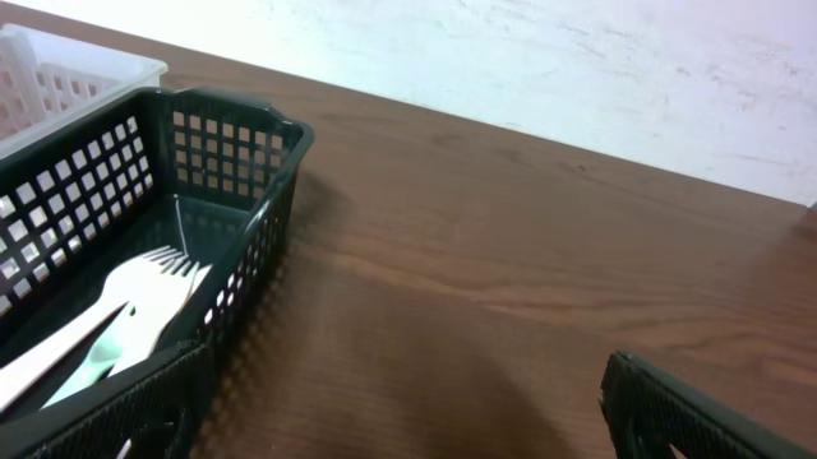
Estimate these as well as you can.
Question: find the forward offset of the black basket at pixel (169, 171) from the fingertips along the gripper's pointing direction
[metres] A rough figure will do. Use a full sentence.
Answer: Along where the gripper points, the separation between its tips and the black basket at pixel (169, 171) is 0.23 m.

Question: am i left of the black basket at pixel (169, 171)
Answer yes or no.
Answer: no

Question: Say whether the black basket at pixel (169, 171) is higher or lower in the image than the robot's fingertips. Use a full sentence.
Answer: In the image, the black basket at pixel (169, 171) appears higher than the robot's fingertips.

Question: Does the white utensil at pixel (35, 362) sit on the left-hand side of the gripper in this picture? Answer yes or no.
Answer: yes

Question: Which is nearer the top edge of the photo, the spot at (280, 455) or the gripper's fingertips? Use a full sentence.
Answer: The gripper's fingertips are closer to the top edge than the spot at (280, 455).

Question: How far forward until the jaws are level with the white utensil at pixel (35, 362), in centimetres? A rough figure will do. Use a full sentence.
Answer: Only counting the approach direction, the white utensil at pixel (35, 362) is forward of the fingertip plane by 8 cm.

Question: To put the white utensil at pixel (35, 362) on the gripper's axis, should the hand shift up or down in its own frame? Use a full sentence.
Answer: To aim directly at the white utensil at pixel (35, 362), the end effector must shift, in its own frame, down.

